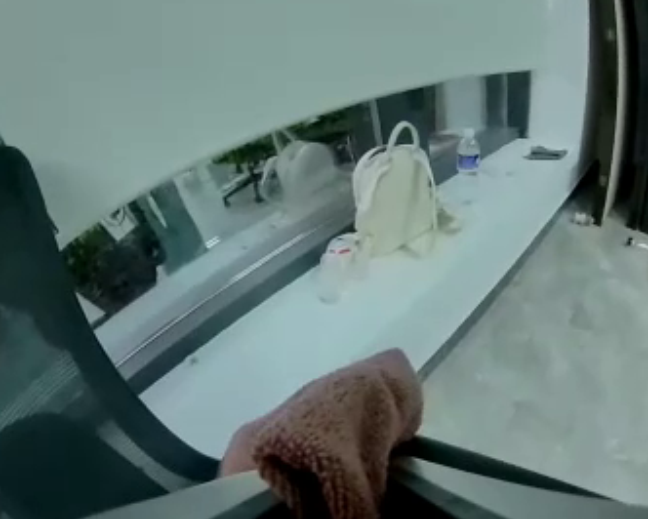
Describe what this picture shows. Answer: A reddish-brown cloth is in the foreground beside a dark mesh chair, with a pale backpack, a clear water bottle and a few other items on a white ledge by a window.
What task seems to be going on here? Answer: Possibly wiping with a cloth
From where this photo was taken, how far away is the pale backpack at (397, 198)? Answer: 67.6 cm.
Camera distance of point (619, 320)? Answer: 76.6 cm.
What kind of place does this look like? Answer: It looks like an indoor room, perhaps an office, with a pale grey floor and a window.
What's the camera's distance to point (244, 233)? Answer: 96.4 cm.
